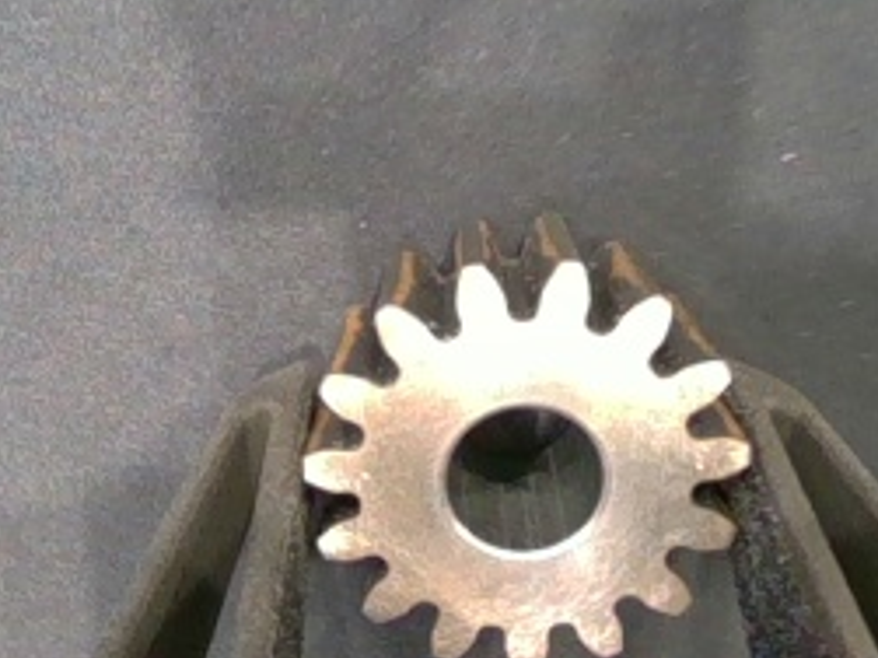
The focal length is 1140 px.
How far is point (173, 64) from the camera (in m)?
0.120
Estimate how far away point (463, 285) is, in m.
0.101
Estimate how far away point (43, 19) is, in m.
0.120
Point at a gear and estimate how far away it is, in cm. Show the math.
Pixel: (547, 365)
Edge pixels: (428, 600), (641, 300)
Size in pixels = √((641 − 428)² + (600 − 300)²) = 368 px
Physical size ≈ 3.5 cm
Distance from the camera = focal length × physical size ÷ size in pixels = 1140 × 3.5 ÷ 368 = 10.8 cm
